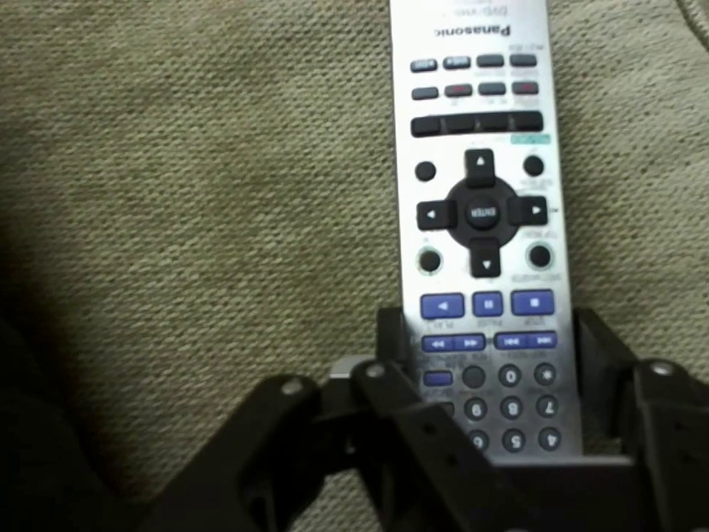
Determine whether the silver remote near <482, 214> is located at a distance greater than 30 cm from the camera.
no

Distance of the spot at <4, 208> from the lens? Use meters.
0.207

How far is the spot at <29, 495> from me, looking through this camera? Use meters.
0.135

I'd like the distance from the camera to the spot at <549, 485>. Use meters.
0.088

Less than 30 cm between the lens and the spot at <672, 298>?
yes

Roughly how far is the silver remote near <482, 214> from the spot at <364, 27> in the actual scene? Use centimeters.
9.7

